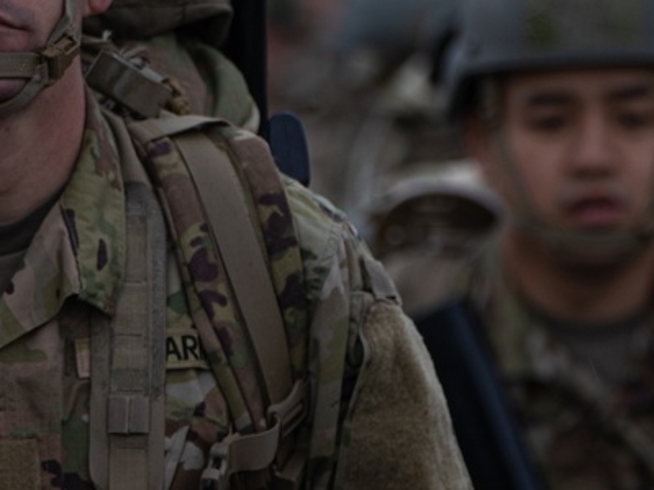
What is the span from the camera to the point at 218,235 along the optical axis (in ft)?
24.5

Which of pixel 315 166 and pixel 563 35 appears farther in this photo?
pixel 315 166

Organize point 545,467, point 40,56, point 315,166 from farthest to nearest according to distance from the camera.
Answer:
point 315,166, point 545,467, point 40,56

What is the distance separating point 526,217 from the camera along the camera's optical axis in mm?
11513

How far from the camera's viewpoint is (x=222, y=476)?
7258mm

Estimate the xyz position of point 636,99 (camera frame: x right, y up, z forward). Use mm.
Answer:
(757, 357, 11626)

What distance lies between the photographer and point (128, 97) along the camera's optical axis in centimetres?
794

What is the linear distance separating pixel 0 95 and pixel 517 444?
12.3 ft

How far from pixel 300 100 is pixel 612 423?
12.0m

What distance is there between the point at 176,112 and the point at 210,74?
0.27 meters

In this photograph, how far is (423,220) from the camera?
39.9 ft

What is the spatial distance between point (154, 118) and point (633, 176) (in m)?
3.52

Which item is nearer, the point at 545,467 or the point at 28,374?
the point at 28,374

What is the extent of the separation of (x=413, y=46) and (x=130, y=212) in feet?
51.8

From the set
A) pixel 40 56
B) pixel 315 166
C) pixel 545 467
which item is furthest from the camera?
pixel 315 166

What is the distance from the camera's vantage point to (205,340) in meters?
7.36

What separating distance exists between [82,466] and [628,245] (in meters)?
4.25

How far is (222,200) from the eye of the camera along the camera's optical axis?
7.53m

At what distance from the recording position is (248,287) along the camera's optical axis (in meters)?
7.39

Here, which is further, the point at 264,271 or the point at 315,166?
the point at 315,166

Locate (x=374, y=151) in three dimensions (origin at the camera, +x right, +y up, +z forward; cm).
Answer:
(17, 34, 1730)

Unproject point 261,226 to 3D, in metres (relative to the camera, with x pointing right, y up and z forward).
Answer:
(-0.10, 0.03, 7.48)

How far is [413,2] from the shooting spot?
25.2 meters
